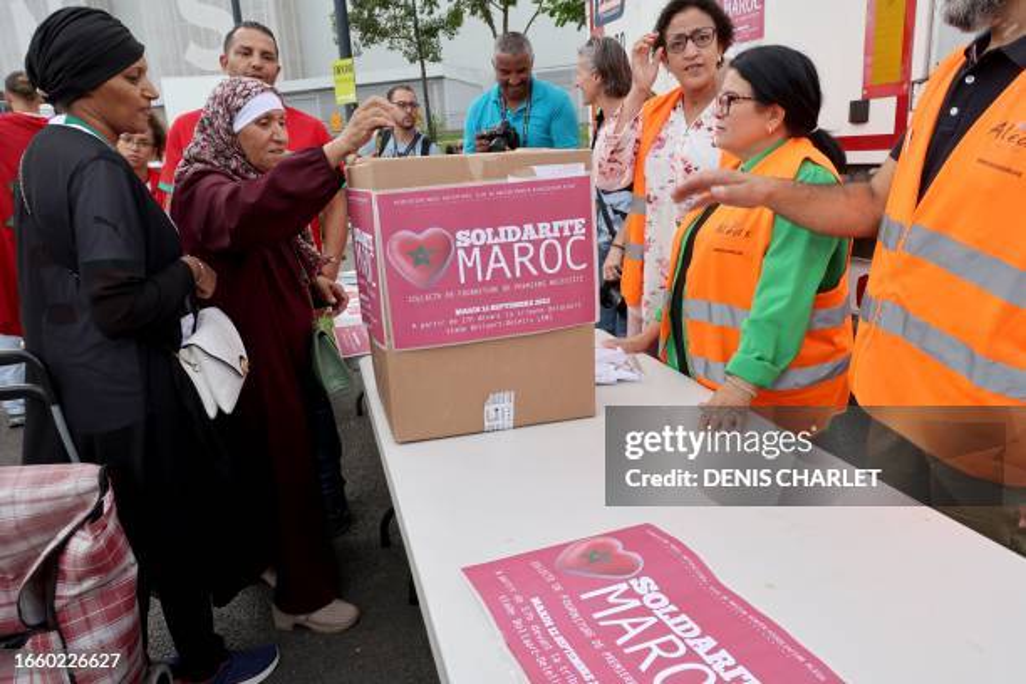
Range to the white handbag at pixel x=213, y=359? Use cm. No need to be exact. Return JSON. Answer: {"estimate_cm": 208}
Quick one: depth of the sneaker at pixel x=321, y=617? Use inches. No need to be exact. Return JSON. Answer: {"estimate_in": 104}
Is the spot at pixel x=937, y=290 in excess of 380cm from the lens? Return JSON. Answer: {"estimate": false}
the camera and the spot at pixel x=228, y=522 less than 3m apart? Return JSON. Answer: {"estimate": true}
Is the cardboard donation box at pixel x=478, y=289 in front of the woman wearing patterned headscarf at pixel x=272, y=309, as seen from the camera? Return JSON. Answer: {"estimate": true}
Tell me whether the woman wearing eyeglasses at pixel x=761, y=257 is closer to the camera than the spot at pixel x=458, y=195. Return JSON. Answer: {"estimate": false}
